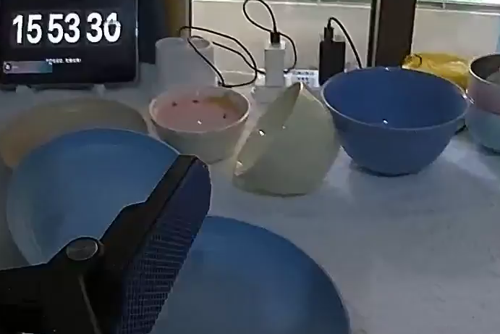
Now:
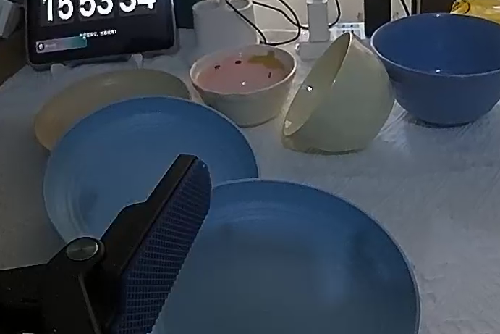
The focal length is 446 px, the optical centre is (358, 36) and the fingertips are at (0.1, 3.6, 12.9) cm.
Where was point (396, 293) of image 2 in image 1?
[330, 327]
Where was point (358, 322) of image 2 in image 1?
out of view
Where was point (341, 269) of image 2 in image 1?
[282, 304]
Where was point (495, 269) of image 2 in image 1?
[428, 309]
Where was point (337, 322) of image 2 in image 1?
out of view
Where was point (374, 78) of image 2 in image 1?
[322, 126]
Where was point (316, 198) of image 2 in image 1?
[261, 236]
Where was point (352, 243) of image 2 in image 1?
[292, 279]
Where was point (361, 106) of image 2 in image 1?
[308, 152]
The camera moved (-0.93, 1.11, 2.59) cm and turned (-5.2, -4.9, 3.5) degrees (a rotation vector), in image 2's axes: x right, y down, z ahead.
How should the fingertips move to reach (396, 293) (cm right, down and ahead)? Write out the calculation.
Match in image 1: (330, 327)
Lens distortion: too large to triangulate
Depth: about 25.8 cm
Right of the camera: about 2.5 cm
Down from the camera: about 16.9 cm
Offset = (right, down, depth) - fingertips = (2.5, 16.9, 25.8) - (0.1, 3.6, 12.9) = (2.4, 13.3, 12.9) cm
If I closed now, would that point be between the fingertips? no
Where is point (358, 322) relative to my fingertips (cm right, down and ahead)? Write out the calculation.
Match in image 1: out of view, so can't triangulate
Depth: about 24.7 cm
Right of the camera: about 0.0 cm
Down from the camera: about 18.6 cm
Offset = (right, down, depth) - fingertips = (0.0, 18.6, 24.7) - (0.1, 3.6, 12.9) = (-0.1, 15.0, 11.8) cm
If I closed now, would that point be between the fingertips? no
